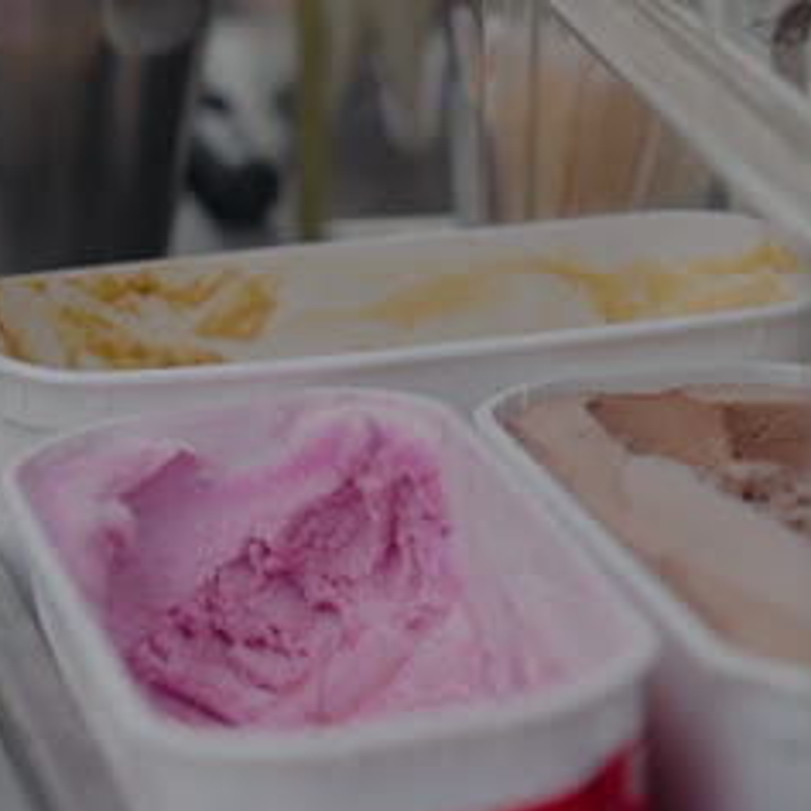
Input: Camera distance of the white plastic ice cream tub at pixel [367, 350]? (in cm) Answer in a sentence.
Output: From the viewpoint of this photo, the white plastic ice cream tub at pixel [367, 350] is 140.8 centimetres away.
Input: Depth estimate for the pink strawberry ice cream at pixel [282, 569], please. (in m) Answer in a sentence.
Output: In this image, the depth of the pink strawberry ice cream at pixel [282, 569] is roughly 1.244 metres.
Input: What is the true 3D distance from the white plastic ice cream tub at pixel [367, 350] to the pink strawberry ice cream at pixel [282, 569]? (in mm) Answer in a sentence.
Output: Taking depth into account, the white plastic ice cream tub at pixel [367, 350] and the pink strawberry ice cream at pixel [282, 569] are 187 millimetres apart.
